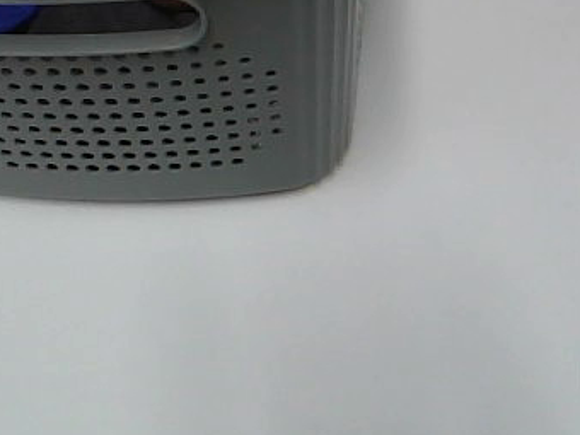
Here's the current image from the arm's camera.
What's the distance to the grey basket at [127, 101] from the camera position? 0.357 metres.
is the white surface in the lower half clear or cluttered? clear, nothing on it
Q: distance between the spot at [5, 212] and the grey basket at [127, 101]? 0.125 metres.
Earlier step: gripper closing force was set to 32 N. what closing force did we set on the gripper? 32 N
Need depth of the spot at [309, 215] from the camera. 0.430 metres.
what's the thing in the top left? a grey perforated plastic basket
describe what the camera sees A grey plastic basket with rows of small holes and a handle opening sits at the top left, on an otherwise bare white surface.
